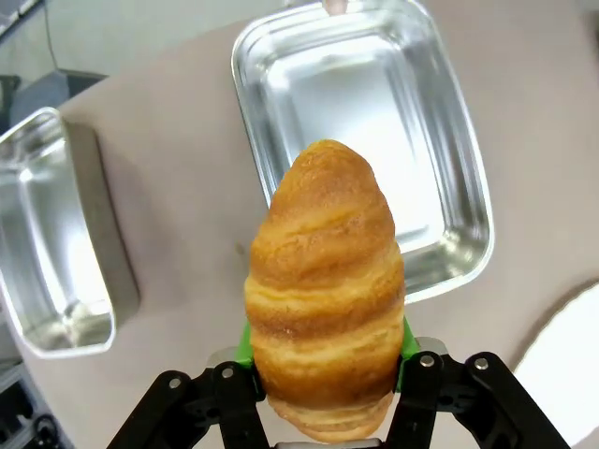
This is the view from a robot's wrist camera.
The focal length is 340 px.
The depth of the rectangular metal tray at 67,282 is 0.266 metres.
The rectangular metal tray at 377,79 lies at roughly 0.226 metres from the camera.
